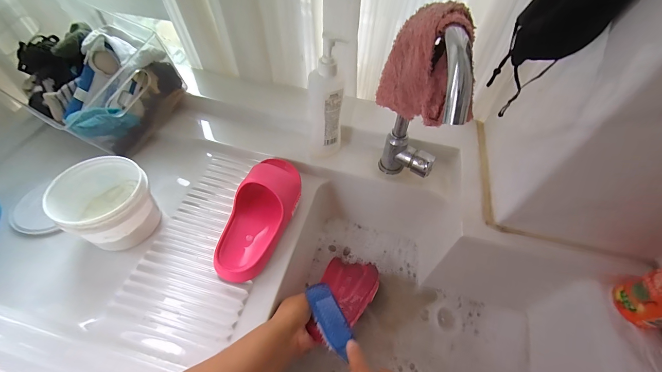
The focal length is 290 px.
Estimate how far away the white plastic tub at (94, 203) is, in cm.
46.7
